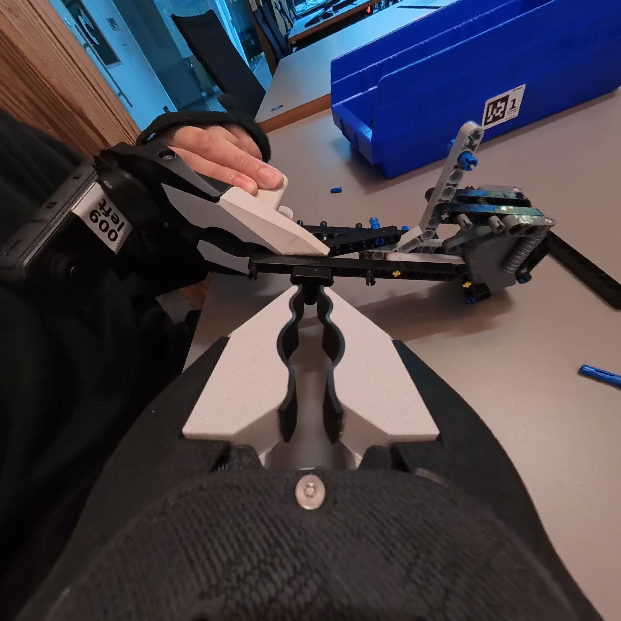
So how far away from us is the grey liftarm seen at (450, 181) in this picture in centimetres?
Around 12.7 cm.
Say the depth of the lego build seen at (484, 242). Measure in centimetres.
I'd estimate 14.3 cm.
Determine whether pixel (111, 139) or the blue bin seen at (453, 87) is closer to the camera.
That's the blue bin seen at (453, 87).
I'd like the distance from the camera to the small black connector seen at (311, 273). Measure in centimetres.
Maybe 14.0 cm.
